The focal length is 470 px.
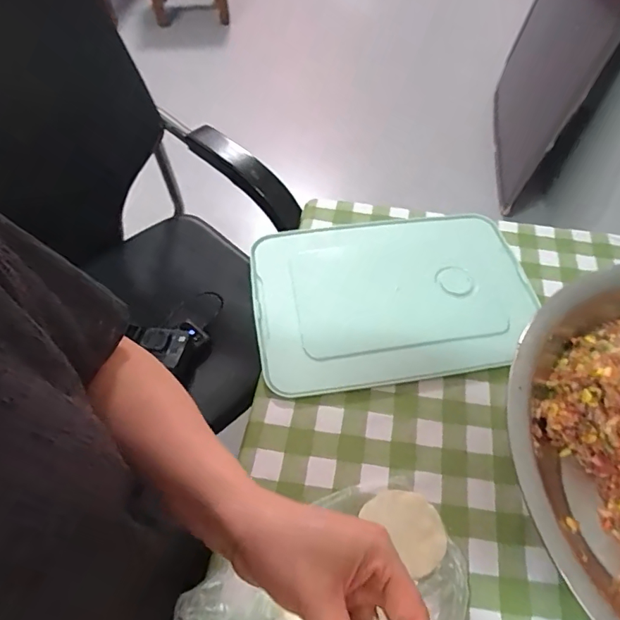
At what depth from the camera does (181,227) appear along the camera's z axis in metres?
1.079

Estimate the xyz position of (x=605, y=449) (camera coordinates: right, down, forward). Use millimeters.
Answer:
(264, 124, 386)

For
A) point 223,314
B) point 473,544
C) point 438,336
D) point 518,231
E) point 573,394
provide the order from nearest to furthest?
point 473,544
point 573,394
point 438,336
point 518,231
point 223,314

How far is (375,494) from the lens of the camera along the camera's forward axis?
0.389 m

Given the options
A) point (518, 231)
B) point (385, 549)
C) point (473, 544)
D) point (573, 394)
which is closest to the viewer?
point (385, 549)

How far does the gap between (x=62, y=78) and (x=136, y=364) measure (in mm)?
775

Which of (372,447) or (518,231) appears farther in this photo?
(518,231)

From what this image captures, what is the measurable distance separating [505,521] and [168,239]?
0.901 m

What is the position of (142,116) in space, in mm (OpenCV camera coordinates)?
(-314, -368, 966)

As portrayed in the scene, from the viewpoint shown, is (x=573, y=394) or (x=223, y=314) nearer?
(x=573, y=394)

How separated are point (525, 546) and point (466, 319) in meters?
0.226

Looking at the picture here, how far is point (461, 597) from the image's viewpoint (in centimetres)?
33.6

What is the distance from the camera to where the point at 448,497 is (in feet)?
1.270

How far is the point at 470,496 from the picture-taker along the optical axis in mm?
389

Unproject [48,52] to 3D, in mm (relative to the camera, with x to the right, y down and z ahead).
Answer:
(-456, -452, 915)

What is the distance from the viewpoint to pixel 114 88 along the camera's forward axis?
0.941 m

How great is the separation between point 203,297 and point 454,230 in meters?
0.546

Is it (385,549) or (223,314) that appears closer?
(385,549)

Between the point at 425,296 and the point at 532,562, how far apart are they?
27.9 centimetres

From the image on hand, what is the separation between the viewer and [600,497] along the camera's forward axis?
1.253ft

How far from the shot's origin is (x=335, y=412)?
1.435 ft

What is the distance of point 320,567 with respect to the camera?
0.847 ft

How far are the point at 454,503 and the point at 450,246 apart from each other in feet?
0.985
